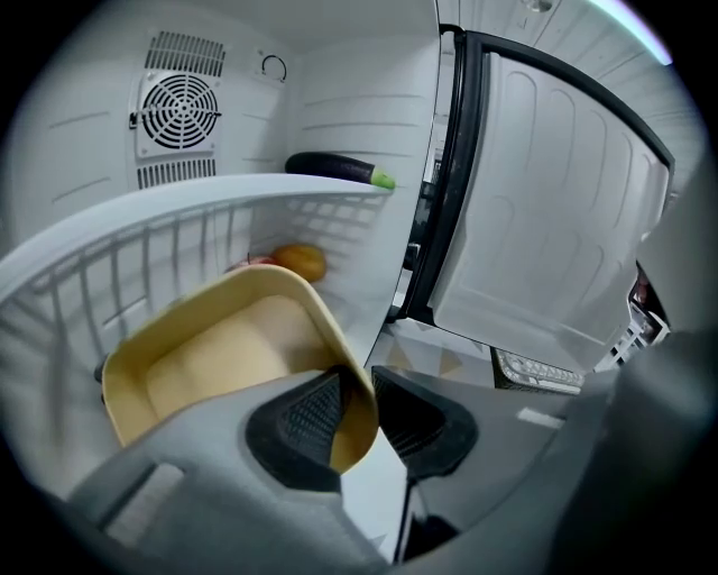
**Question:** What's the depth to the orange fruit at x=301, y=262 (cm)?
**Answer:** It's about 25.4 cm away.

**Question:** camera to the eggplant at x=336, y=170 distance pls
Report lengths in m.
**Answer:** Depth: 0.188 m.

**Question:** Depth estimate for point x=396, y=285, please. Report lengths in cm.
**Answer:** Point x=396, y=285 sits about 27.6 cm away.

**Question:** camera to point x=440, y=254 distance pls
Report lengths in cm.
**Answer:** Estimated at 21.8 cm.

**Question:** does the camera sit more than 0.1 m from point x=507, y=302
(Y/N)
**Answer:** Y

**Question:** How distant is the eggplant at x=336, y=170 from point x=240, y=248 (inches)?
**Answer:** Approximately 6.7 in.

